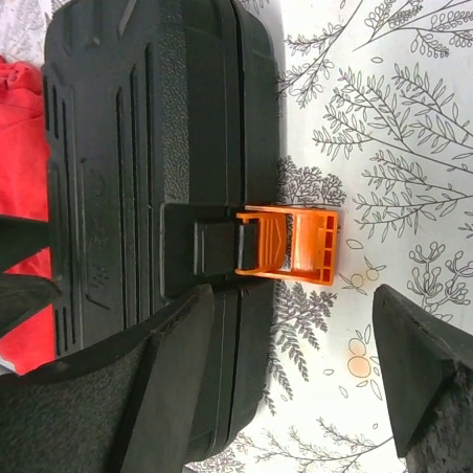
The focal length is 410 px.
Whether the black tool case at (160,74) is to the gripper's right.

no

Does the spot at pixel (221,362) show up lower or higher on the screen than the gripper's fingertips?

lower

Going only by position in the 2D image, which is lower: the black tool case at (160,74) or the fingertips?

the fingertips

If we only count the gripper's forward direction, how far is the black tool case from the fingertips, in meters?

0.081 m

